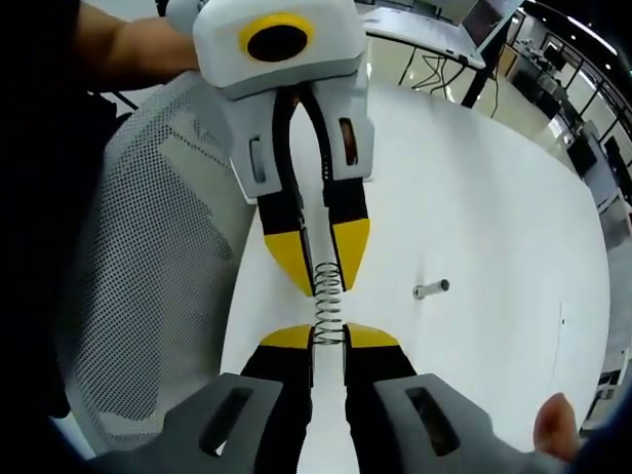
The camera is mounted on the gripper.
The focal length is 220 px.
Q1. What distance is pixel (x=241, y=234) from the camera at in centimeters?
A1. roughly 29 cm

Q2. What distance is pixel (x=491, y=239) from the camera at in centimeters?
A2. roughly 24 cm

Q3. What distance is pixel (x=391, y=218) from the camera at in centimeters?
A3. roughly 26 cm

